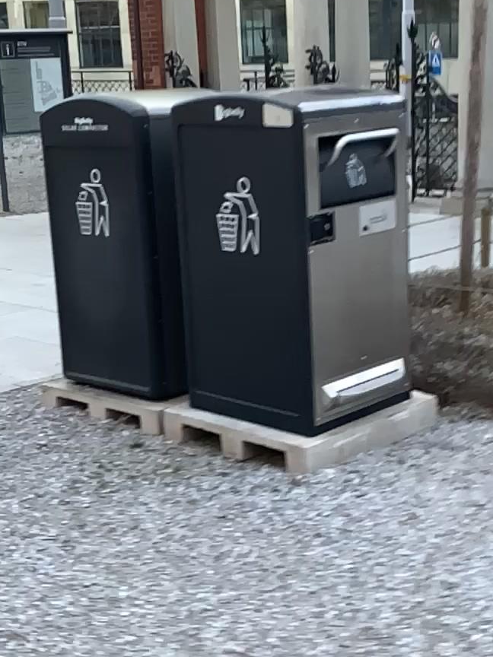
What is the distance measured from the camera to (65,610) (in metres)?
3.45

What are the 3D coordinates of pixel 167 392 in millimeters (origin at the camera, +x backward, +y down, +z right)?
(-5015, 266, -322)

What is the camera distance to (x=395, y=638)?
3.18 m

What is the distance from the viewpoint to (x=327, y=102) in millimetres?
4364

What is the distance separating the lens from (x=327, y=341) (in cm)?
447

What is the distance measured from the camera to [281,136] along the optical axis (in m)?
4.26

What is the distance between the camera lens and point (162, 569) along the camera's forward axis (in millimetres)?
3685

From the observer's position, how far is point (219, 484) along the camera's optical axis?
4377 millimetres

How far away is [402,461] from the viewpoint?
4.48 m

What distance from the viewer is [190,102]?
15.4ft

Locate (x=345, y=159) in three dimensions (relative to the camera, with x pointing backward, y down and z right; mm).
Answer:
(-4390, -619, 360)
